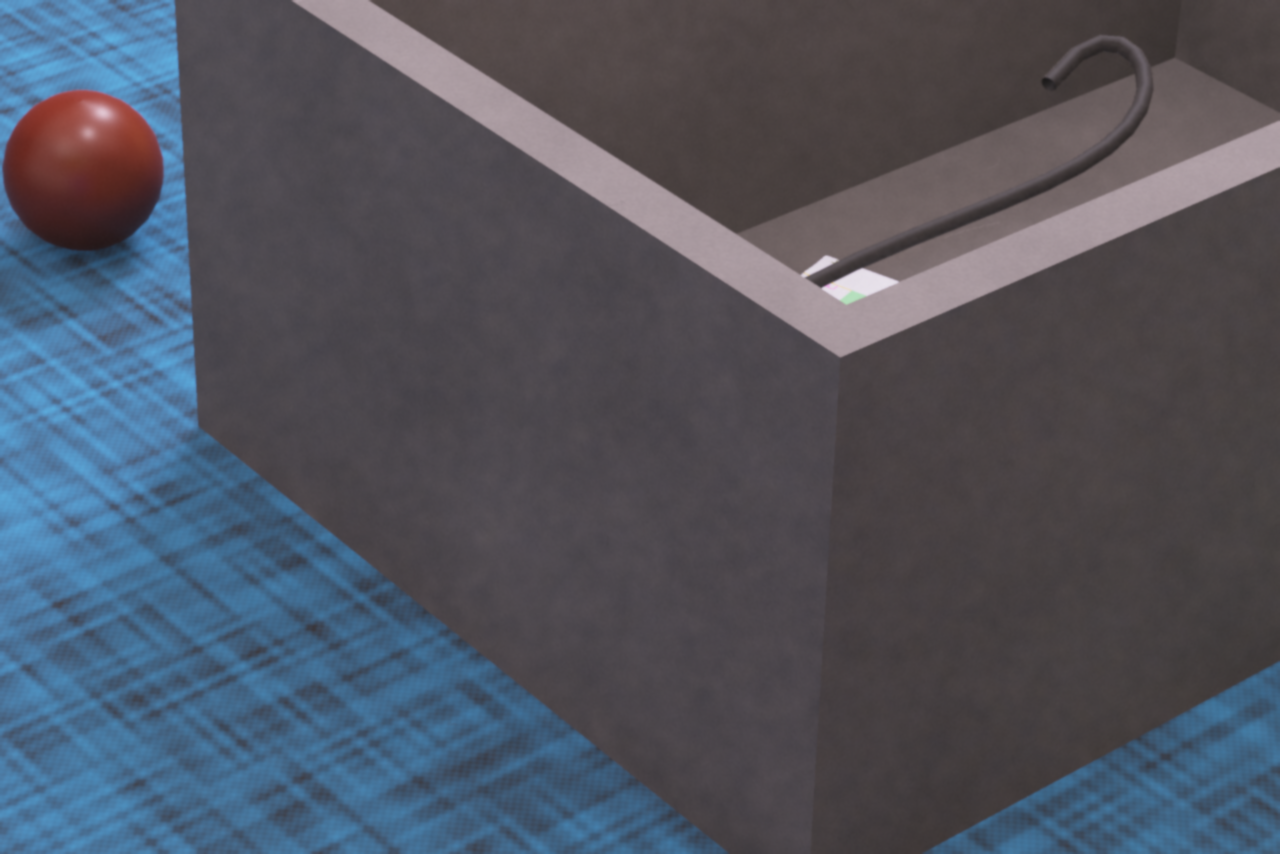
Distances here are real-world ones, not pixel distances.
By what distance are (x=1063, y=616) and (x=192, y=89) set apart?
209 mm

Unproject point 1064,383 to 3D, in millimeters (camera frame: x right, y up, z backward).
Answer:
(74, 8, -640)

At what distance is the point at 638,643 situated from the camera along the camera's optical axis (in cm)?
67.8

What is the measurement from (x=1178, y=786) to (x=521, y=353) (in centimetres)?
15.0

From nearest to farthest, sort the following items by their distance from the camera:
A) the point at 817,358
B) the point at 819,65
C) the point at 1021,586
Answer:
the point at 817,358 → the point at 1021,586 → the point at 819,65

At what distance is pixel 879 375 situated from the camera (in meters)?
0.61

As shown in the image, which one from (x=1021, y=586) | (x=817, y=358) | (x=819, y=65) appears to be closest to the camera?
(x=817, y=358)

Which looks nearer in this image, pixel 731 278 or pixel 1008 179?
pixel 731 278

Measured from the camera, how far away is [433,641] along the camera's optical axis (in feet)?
2.39

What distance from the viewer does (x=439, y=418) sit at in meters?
0.71

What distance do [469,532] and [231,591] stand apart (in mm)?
58

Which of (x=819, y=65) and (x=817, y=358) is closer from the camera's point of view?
(x=817, y=358)

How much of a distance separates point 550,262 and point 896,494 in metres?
0.08

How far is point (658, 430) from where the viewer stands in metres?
0.65

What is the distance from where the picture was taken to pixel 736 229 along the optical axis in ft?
2.81

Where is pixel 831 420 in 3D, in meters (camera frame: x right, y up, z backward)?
(0.032, 0.001, -0.605)

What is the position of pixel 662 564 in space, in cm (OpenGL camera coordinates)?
(0.4, -2.5, -66.2)

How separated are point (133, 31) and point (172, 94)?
0.04m

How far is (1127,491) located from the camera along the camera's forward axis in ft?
2.19

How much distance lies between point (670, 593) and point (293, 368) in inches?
4.79

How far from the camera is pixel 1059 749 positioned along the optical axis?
2.273 feet

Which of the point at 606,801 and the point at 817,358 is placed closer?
the point at 817,358

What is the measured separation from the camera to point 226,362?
0.77 metres
